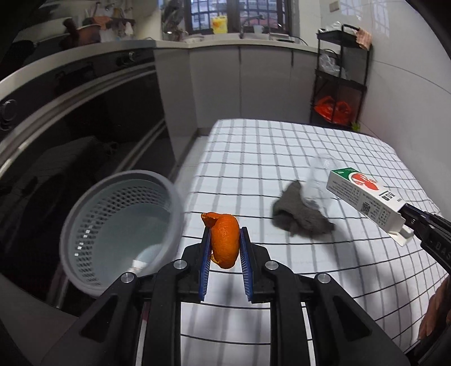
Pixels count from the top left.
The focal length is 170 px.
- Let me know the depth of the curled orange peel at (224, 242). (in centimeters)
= 10
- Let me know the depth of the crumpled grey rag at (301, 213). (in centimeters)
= 23
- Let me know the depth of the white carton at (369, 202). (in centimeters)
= 13
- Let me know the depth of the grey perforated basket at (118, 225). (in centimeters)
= 38
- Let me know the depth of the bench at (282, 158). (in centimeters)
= 39
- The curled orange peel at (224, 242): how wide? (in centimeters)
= 2
